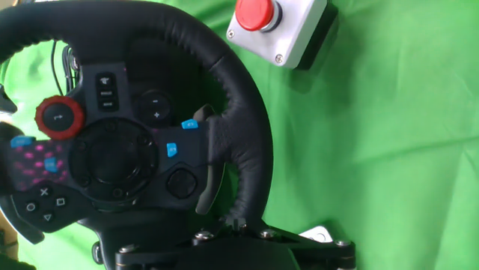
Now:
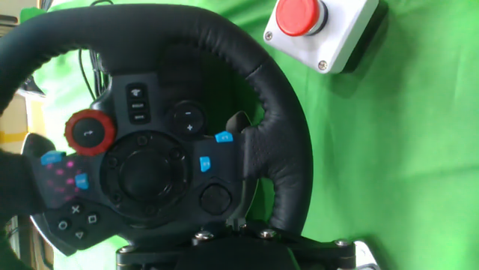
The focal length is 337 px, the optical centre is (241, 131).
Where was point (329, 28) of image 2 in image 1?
[284, 25]
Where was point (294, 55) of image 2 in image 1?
[254, 49]
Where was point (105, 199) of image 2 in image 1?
[74, 182]
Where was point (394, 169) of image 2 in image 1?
[348, 155]
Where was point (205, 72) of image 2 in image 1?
[173, 69]
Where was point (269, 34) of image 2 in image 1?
[232, 32]
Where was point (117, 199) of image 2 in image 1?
[85, 183]
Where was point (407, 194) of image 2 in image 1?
[361, 178]
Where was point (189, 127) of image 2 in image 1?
[156, 115]
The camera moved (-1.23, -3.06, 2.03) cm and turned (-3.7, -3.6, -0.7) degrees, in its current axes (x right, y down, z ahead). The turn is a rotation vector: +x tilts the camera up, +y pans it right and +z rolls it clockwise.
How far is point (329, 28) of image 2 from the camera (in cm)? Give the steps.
Same point in image 1: (284, 25)
Lens distortion: small
Without the rotation = (284, 25) rotated by (3.7, 3.6, 0.7) degrees = (308, 0)
Disparity in y = 0 - 28 = -28 px
Pixels from centre = 0 - 131 = -131 px
Depth = (focal length * move down - pixels from centre * move ahead) / disparity = (337 * (-3.06) - (-131) * 2.03) / (-28) = (-1031.22 - (-265.93)) / (-28) = -765.29 / (-28) = 27.3 cm
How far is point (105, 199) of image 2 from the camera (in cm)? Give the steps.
Same point in image 1: (74, 182)
Lens distortion: small
Without the rotation = (74, 182) rotated by (3.7, 3.6, 0.7) degrees = (100, 157)
Disparity in y = 157 - 199 = -42 px
Pixels from centre = 157 - 131 = 26 px
Depth = (focal length * move down - pixels from centre * move ahead) / disparity = (337 * (-3.06) - 26 * 2.03) / (-42) = (-1031.22 - 52.78) / (-42) = -1084 / (-42) = 25.8 cm
